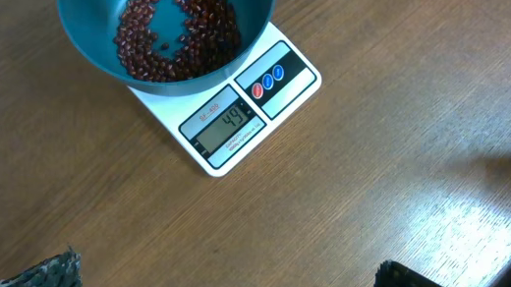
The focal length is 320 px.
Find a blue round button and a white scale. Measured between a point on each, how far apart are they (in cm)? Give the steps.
Blue round button: pixel (278, 70), depth: about 32.3 cm
White scale: pixel (219, 121), depth: about 31.0 cm
Offset in the image plane: about 8.0 cm
Depth offset = 32.3 - 31.0 = 1.3 cm
Total distance = sqrt(offset in the image plane^2 + depth offset^2) = sqrt(8.0^2 + 1.3^2) = 8.1 cm
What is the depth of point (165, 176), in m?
0.317
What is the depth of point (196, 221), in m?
0.308
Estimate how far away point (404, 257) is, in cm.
30.5
